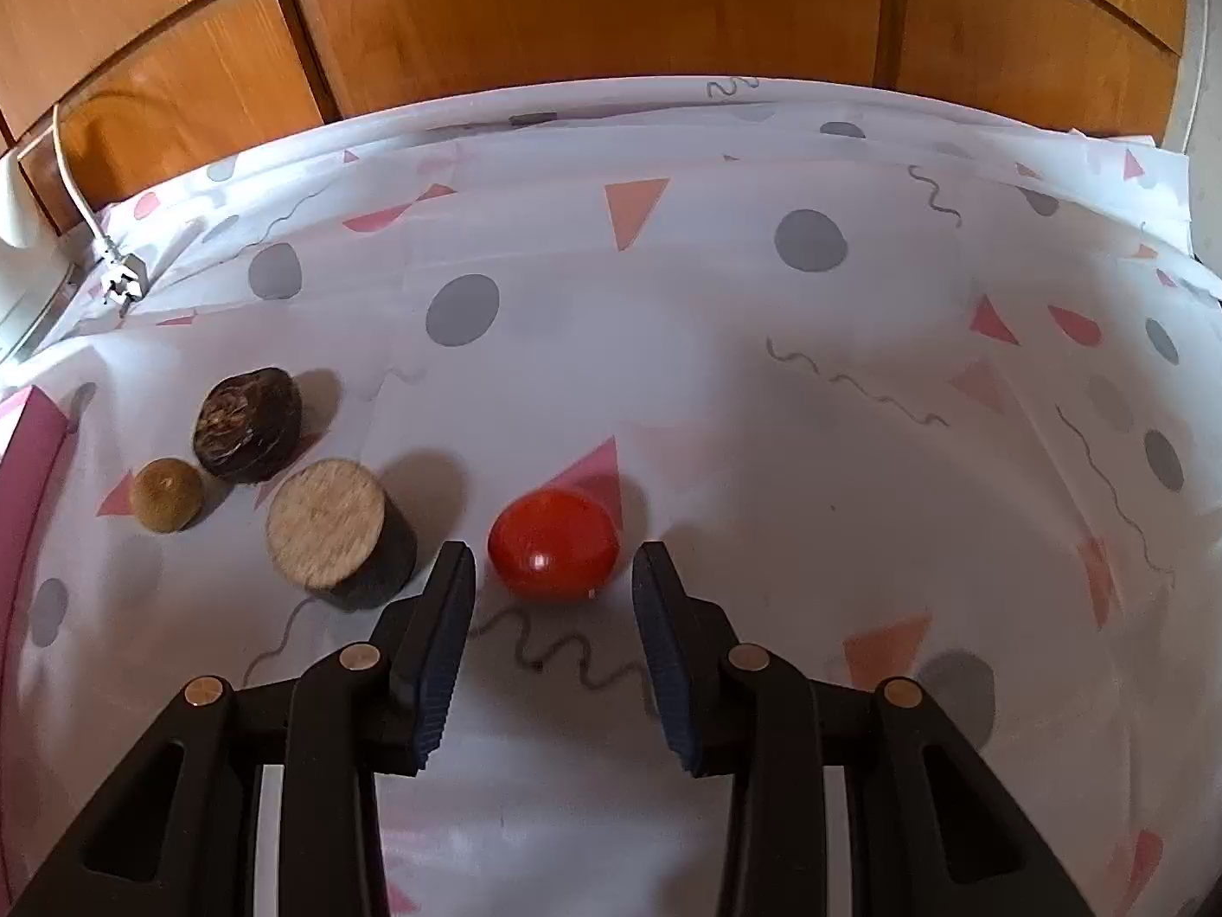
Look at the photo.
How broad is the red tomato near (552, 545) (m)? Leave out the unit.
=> 0.030
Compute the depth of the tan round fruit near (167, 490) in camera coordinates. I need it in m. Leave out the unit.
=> 0.140
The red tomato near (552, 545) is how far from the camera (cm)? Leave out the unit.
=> 11.4
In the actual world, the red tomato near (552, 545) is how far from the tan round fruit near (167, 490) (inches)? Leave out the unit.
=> 5.1
